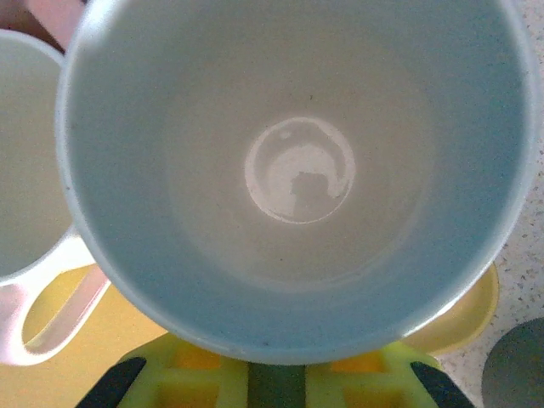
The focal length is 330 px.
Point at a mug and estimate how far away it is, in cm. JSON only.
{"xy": [295, 176], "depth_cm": 12.6}
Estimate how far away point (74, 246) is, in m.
0.102
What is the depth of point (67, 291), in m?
0.205
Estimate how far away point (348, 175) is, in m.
0.121
